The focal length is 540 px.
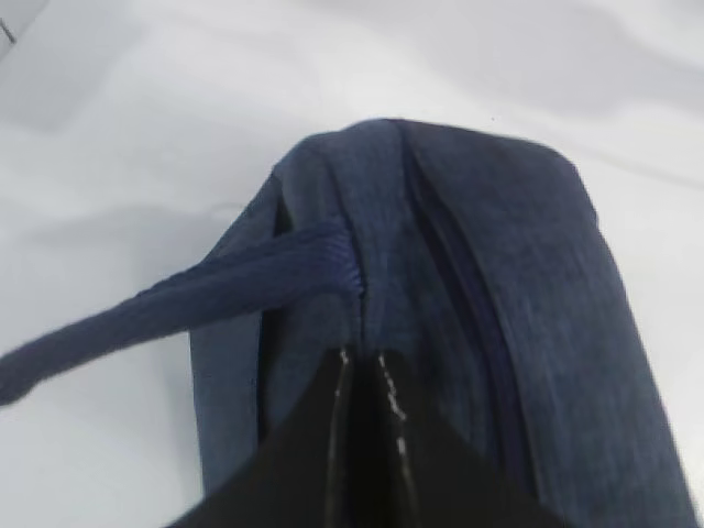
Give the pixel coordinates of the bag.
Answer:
[495, 275]

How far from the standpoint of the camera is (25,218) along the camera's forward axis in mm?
365

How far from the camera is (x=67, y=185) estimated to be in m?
0.375

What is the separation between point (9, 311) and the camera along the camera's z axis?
0.340 m

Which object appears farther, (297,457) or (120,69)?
(120,69)

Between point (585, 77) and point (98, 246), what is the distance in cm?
40.8

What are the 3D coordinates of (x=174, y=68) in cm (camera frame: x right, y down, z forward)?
(-13.5, -13.5, 41.5)

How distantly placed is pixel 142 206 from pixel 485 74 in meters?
0.291

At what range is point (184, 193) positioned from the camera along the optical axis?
0.382 metres

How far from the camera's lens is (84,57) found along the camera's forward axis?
0.408 metres

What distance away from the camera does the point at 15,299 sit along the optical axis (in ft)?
1.130

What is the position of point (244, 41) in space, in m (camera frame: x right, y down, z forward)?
(-0.085, -0.162, 0.431)

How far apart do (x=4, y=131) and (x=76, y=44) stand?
84mm

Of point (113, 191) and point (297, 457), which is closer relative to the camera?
point (297, 457)

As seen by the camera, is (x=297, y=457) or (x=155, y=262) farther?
(x=155, y=262)

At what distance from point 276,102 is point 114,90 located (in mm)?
118

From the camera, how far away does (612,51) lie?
1.570 ft

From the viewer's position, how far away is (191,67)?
41.7 cm

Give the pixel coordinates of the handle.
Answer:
(166, 308)
